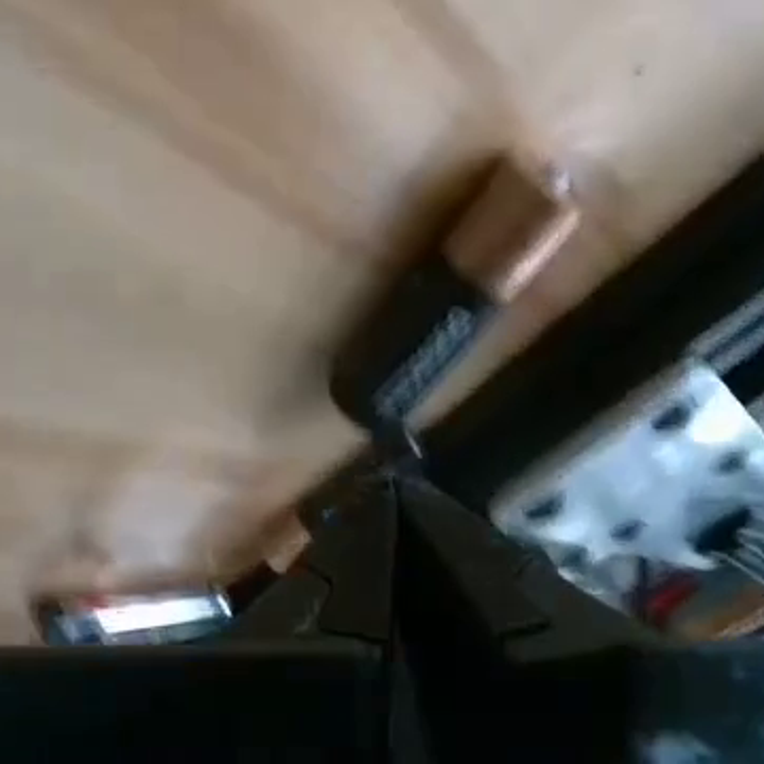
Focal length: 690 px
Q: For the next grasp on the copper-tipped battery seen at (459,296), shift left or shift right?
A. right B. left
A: A. right
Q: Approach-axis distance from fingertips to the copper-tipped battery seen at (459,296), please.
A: 0.018 m.
